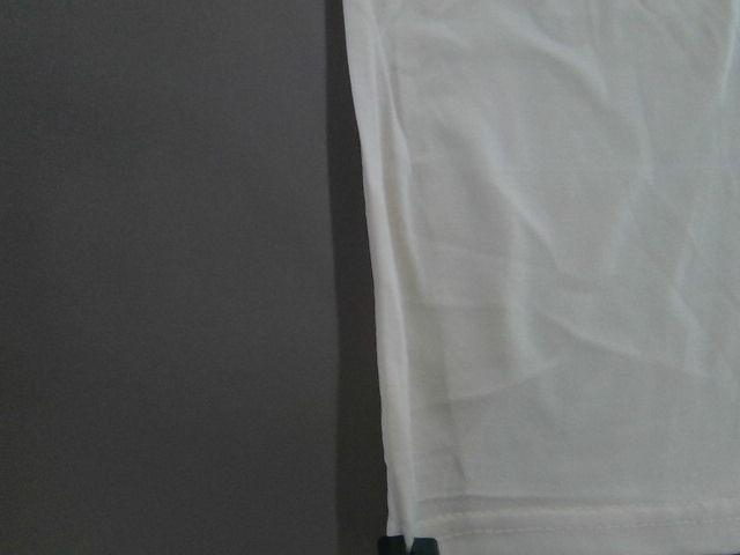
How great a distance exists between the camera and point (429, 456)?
18.3 centimetres

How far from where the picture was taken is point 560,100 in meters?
0.20

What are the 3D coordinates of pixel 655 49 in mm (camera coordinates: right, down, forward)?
(107, -88, 202)

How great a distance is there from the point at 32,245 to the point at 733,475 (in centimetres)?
25.9

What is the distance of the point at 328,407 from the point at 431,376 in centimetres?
3.7

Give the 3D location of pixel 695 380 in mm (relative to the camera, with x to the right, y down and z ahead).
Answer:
(122, 38, 201)

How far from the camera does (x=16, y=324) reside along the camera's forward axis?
0.17 meters

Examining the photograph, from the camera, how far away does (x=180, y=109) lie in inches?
6.97

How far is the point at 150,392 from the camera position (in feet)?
0.56

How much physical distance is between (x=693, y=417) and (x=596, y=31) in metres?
0.15

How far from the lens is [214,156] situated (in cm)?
17.8

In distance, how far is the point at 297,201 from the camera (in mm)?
181

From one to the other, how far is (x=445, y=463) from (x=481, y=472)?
13 mm

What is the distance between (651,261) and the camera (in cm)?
20.1

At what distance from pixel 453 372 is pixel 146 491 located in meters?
0.11

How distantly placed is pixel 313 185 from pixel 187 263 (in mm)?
49

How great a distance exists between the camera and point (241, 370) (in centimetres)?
17.5

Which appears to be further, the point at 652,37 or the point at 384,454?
the point at 652,37

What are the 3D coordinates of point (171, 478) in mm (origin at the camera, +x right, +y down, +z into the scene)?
(-63, 62, 170)

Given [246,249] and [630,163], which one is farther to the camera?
[630,163]
